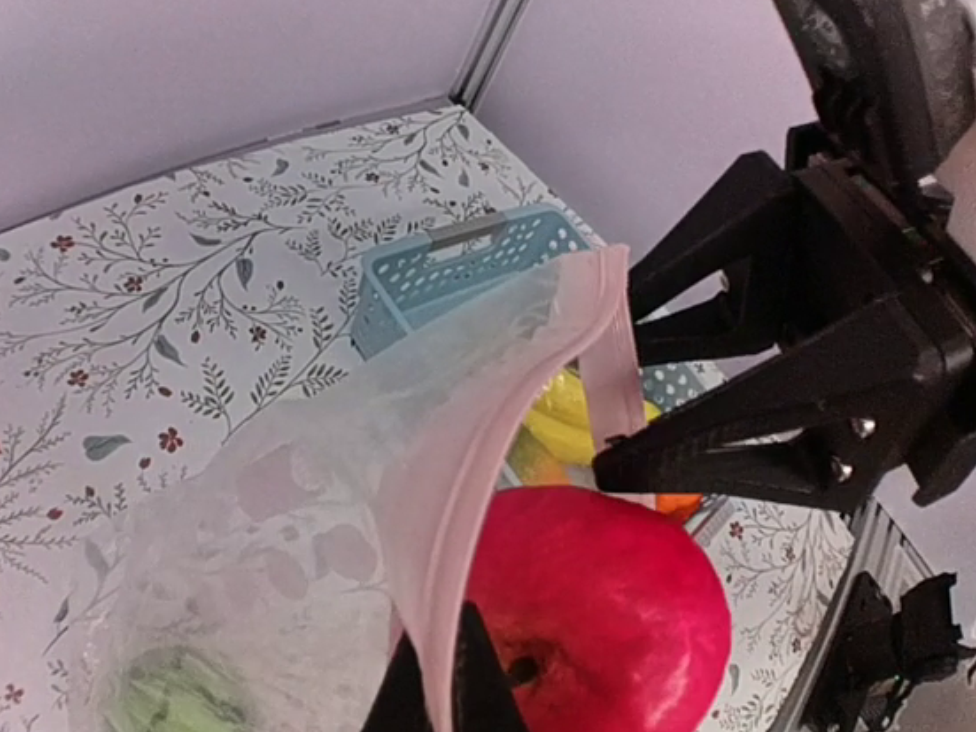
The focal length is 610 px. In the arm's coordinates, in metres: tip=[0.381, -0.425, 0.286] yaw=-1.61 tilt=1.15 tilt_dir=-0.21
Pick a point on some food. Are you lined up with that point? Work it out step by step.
Food: pixel (599, 599)
Where the gripper would land if lowered straight down: (280, 685)
Gap right in the image ≈ 0.031 m
Gap up in the image ≈ 0.006 m
Image right, in the arm's axes = (cos(yaw), sin(yaw)) = (cos(-1.61), sin(-1.61)) = (-0.039, -0.999)
Image up, in the arm's axes = (-sin(yaw), cos(yaw)) = (0.999, -0.039)
Move = gap right × image right + gap up × image up = 0.031 × (-0.039, -0.999) + 0.006 × (0.999, -0.039) = (0.005, -0.031) m
Goal = tip + move = (0.381, -0.425) + (0.005, -0.031) = (0.386, -0.456) m
Distance to move = √(0.005² + (-0.031)²) = 0.031 m
Lined up (within 0.02 m)? 0.031 ≥ 0.02, so no
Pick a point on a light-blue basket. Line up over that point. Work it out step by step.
Light-blue basket: pixel (418, 277)
Where the gripper would land if lowered straight down: (280, 685)
Gap right in the image ≈ 0.065 m
Gap up in the image ≈ 0.296 m
Image right, in the arm's axes = (cos(yaw), sin(yaw)) = (cos(-1.61), sin(-1.61)) = (-0.039, -0.999)
Image up, in the arm's axes = (-sin(yaw), cos(yaw)) = (0.999, -0.039)
Move = gap right × image right + gap up × image up = 0.065 × (-0.039, -0.999) + 0.296 × (0.999, -0.039) = (0.293, -0.076) m
Goal = tip + move = (0.381, -0.425) + (0.293, -0.076) = (0.674, -0.501) m
Distance to move = √(0.293² + (-0.076)²) = 0.303 m
Lined up before the move (within 0.02 m)? 0.303 ≥ 0.02, so no
